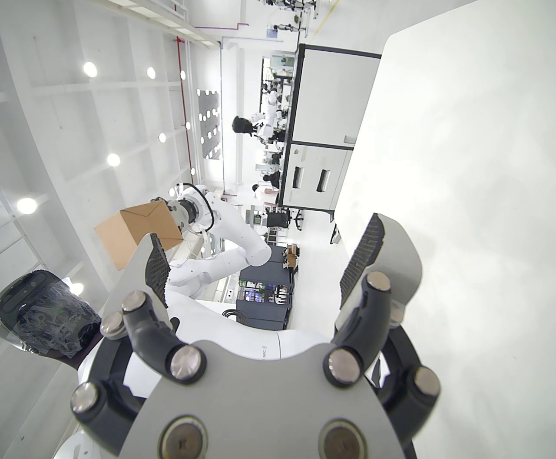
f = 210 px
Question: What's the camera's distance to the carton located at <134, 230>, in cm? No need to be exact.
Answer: It's about 30 cm away.

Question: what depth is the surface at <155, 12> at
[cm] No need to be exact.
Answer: 342 cm from the camera.

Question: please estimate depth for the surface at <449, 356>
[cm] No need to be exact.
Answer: It's about 26 cm away.

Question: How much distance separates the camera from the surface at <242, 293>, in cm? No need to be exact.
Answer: Maybe 499 cm.

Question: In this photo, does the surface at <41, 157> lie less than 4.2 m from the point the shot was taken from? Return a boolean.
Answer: true

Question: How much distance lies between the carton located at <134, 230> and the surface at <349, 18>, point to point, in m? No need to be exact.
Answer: My estimate is 3.81 m.

